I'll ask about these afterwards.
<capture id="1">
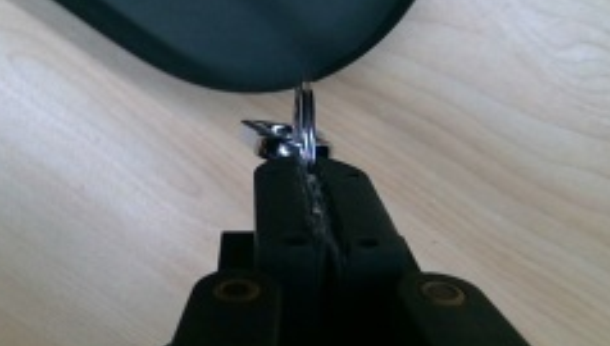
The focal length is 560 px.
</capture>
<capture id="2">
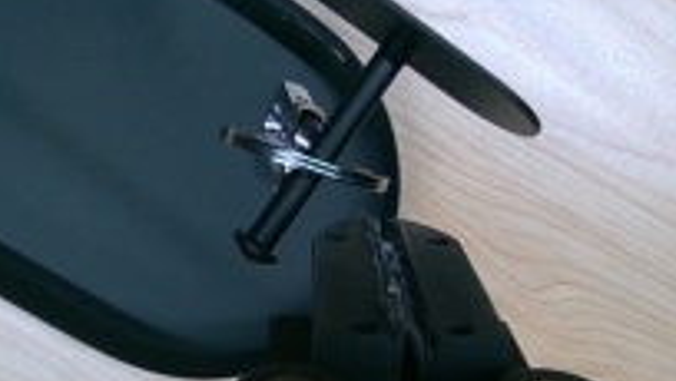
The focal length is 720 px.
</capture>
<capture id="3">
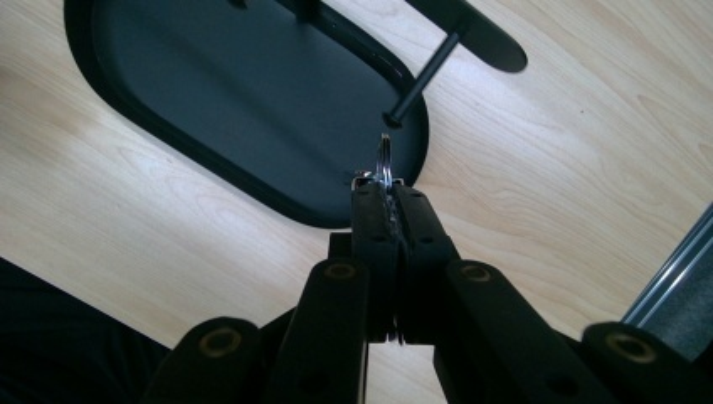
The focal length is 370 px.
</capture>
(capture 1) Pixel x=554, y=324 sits 28.9 centimetres from the camera.
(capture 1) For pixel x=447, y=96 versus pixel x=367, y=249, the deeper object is pixel x=447, y=96.
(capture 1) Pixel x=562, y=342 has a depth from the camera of 29.1 centimetres.
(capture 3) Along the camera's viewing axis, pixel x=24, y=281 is 36.8 centimetres out.
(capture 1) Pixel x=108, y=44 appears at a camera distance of 24.1 centimetres.
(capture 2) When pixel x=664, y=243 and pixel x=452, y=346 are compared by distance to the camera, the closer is pixel x=452, y=346.
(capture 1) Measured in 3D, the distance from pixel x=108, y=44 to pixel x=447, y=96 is 15.4 centimetres.
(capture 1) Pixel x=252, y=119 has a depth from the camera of 25.4 centimetres.
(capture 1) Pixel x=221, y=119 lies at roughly 25.2 centimetres from the camera.
